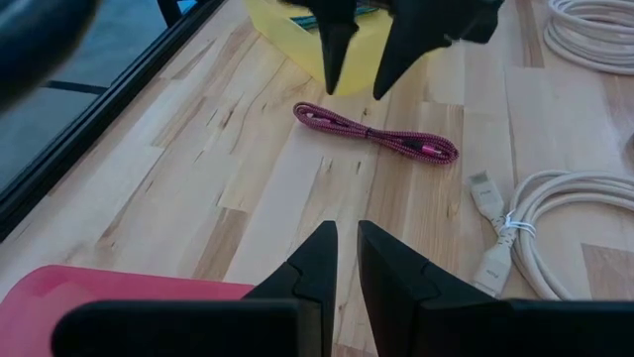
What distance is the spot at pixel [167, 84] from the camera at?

17.0 inches.

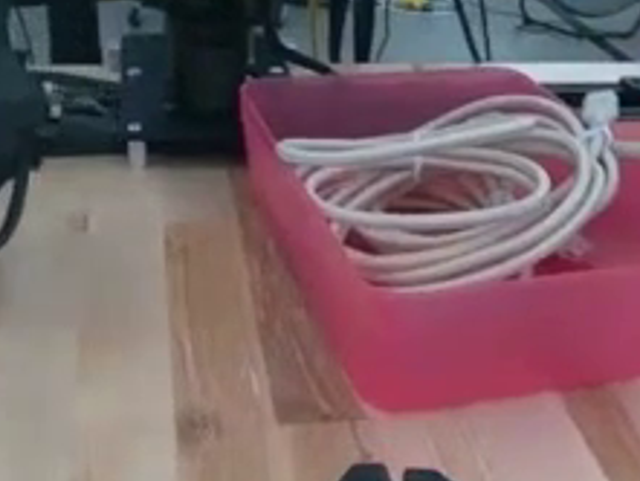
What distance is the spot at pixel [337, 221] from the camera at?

17.2 inches.

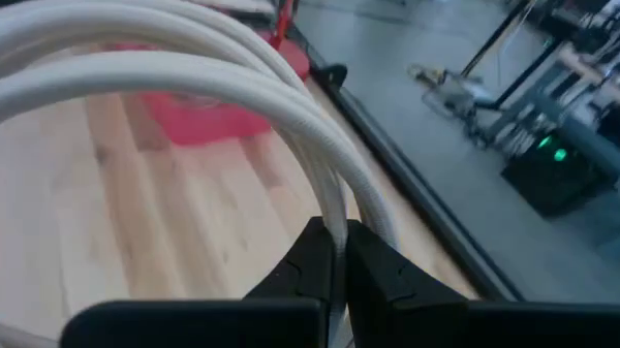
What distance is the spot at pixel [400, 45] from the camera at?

128.2 inches.

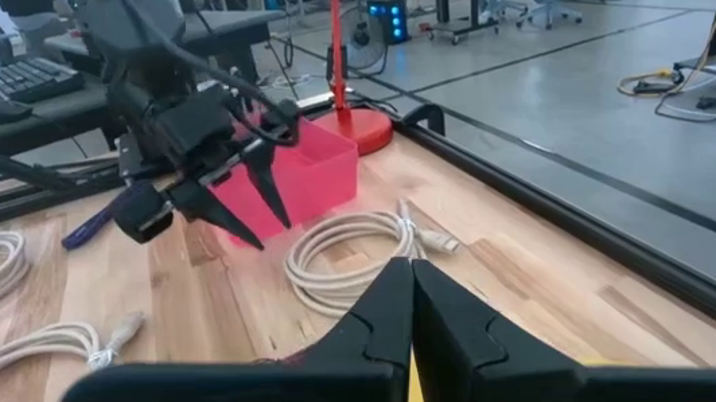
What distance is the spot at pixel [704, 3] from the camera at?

177.4 inches.

